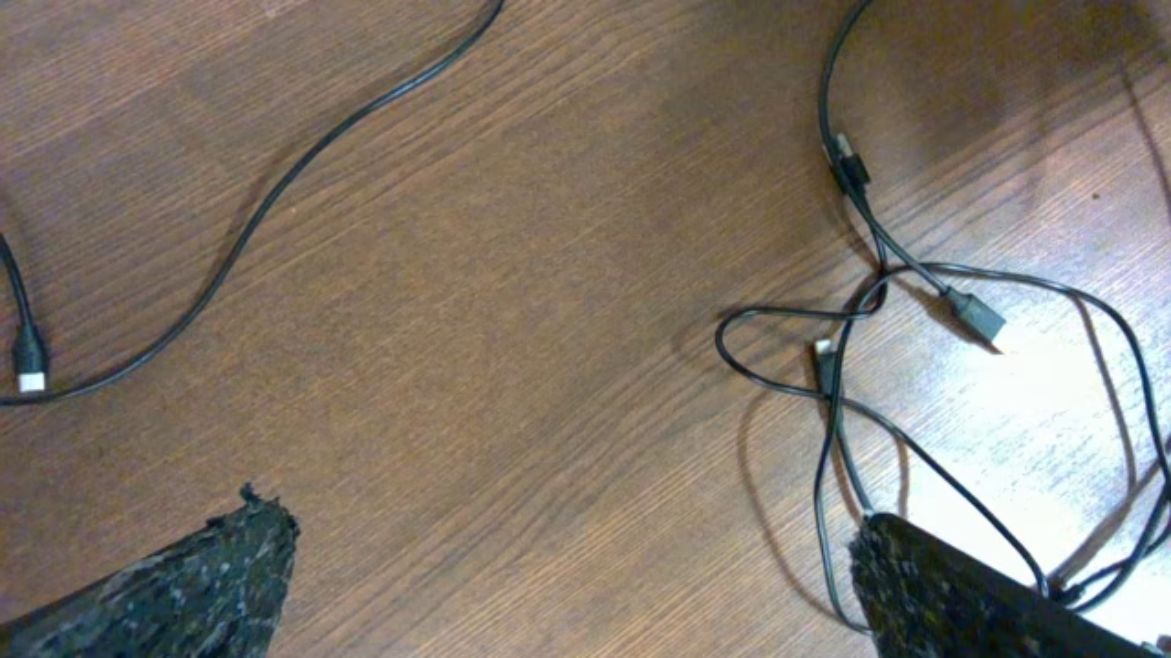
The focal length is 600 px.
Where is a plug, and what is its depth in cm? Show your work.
Position in the image: (30, 355)
Edge pixels: (25, 324), (35, 392)
Span in the image = √((35 − 25)² + (392 − 324)²) = 69 px
Physical span ≈ 3.0 cm
Depth = focal length × physical span / span in the image = 600 × 3.0 / 69 = 26.1 cm
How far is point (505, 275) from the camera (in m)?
0.282
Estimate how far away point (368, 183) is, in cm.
27.9
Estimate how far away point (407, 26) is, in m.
0.287
